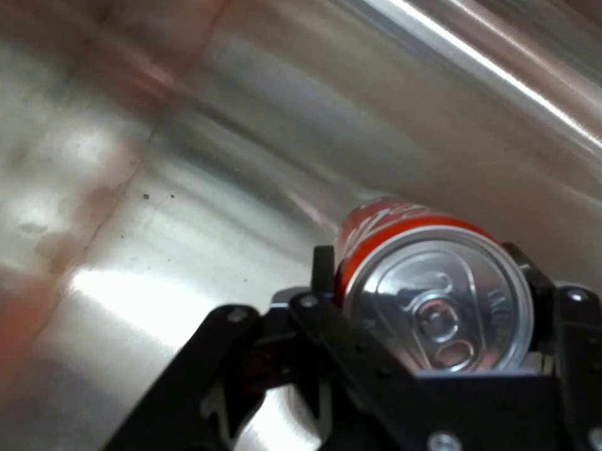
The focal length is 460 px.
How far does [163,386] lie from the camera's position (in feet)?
0.311

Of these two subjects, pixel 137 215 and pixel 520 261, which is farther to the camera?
pixel 137 215

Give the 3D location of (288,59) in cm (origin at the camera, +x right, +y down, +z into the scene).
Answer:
(-0.6, -8.0, 22.1)

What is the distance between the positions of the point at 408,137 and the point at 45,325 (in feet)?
0.670

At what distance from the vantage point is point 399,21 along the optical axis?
218 mm

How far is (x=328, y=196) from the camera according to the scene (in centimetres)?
22.9

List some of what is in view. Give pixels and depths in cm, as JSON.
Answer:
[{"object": "red can", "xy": [436, 275], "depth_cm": 14.0}]

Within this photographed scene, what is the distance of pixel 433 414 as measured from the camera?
7.5 cm

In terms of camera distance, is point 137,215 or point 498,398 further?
point 137,215

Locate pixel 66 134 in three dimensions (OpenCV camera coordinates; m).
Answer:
(-0.111, -0.043, 0.227)

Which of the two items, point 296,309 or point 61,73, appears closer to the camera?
point 296,309

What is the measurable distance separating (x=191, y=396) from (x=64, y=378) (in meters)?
0.186

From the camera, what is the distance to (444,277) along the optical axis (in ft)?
0.458

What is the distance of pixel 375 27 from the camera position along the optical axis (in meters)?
0.218

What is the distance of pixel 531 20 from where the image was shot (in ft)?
0.708

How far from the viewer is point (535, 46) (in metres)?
0.217

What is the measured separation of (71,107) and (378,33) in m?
0.150

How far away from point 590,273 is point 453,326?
0.454 ft
